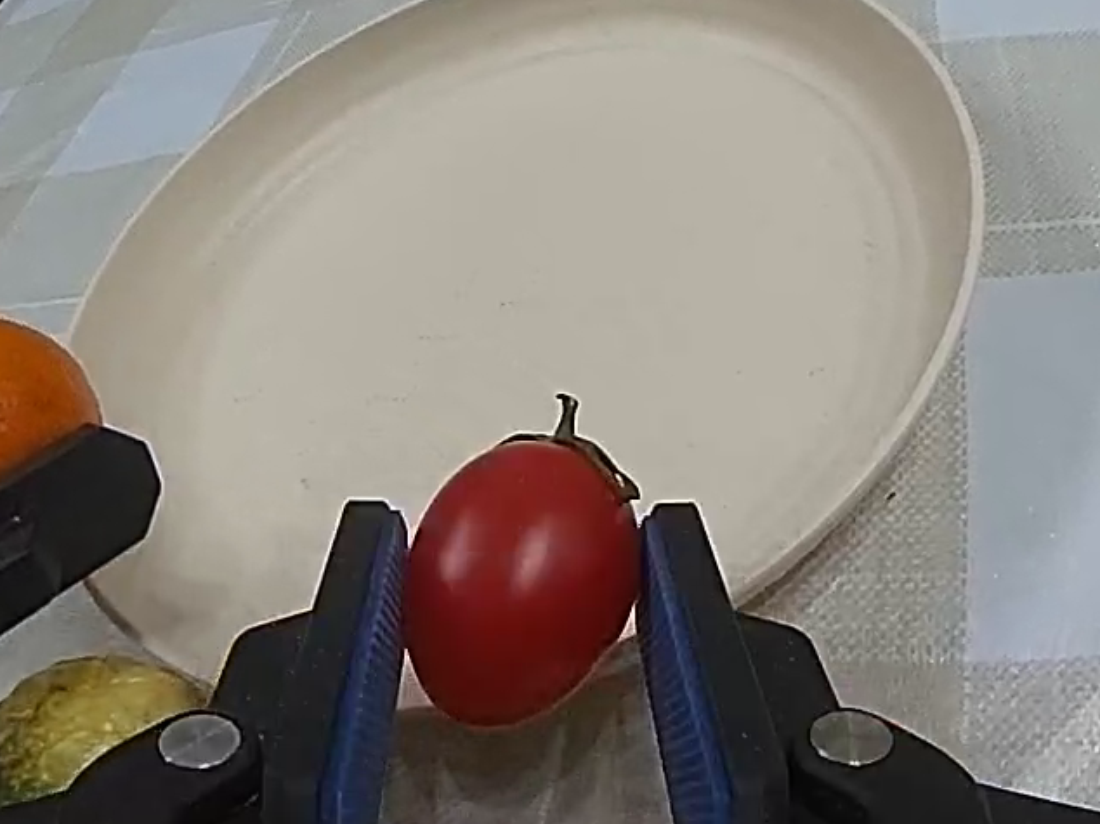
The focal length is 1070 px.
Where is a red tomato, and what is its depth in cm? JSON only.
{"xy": [524, 583], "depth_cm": 10.7}
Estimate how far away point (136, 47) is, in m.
0.41
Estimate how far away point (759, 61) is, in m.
0.24
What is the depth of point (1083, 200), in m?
0.19
